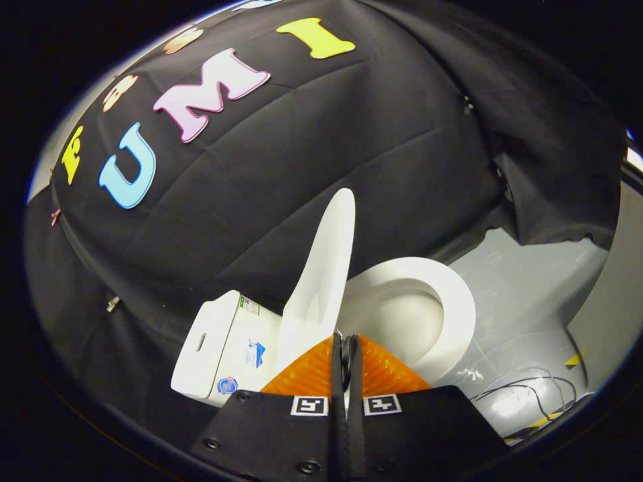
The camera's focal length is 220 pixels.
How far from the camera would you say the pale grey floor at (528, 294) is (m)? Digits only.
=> 0.506
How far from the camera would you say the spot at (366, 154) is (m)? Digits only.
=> 0.648
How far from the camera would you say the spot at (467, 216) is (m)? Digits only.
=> 0.793
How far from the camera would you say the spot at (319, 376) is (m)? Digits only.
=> 0.091
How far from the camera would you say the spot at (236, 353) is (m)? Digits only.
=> 0.398
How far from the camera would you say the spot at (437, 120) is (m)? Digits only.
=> 0.589
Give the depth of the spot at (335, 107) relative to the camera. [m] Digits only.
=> 0.564
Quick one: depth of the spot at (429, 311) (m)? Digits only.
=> 0.463
